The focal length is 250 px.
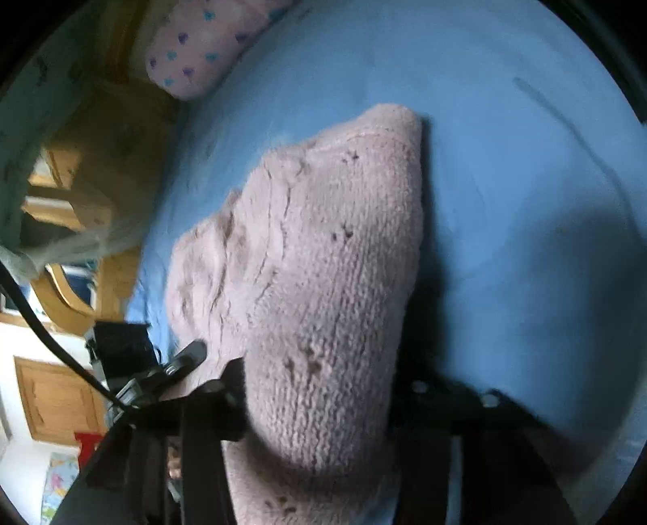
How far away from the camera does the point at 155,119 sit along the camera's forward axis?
99.7cm

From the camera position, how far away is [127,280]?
0.932m

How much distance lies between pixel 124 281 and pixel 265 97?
1087 mm

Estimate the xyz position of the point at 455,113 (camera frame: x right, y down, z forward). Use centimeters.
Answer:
(6.9, -7.9, 8.6)

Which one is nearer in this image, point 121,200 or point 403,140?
point 403,140

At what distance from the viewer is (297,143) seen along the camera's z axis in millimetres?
182

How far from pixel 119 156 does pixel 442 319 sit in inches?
56.33

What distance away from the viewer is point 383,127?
9.5 centimetres

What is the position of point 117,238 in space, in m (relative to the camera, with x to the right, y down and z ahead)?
(-0.904, -0.174, 0.874)

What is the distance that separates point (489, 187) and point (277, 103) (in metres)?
0.249

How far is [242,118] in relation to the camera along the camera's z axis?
1.023 feet

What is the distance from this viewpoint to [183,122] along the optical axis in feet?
3.496

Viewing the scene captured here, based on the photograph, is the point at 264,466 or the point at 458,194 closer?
the point at 264,466

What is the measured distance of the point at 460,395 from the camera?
6.9cm

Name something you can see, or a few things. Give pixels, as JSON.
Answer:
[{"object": "pink knit", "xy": [324, 263]}]

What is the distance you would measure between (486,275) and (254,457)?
0.106 m

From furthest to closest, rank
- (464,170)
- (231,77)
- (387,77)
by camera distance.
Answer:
(231,77) → (387,77) → (464,170)

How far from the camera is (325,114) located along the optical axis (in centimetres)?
16.0
